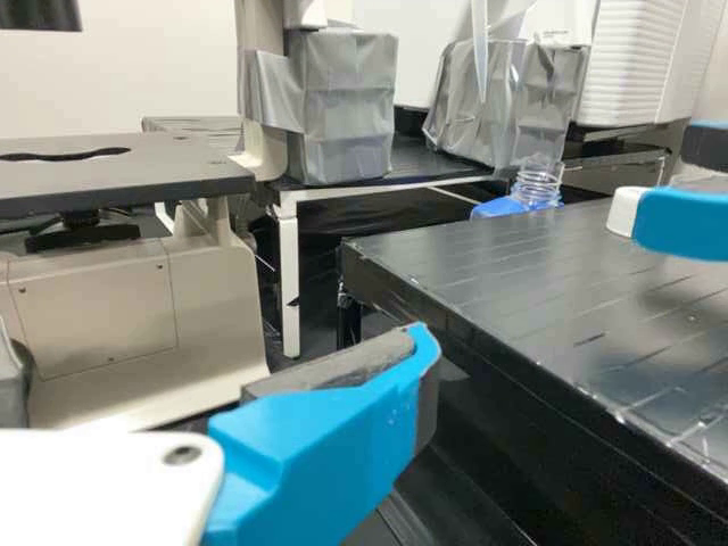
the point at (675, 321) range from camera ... 20.6 centimeters.
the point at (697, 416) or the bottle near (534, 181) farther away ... The bottle near (534, 181).
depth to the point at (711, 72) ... 68.1 centimeters.
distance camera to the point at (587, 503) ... 16.9 centimeters.
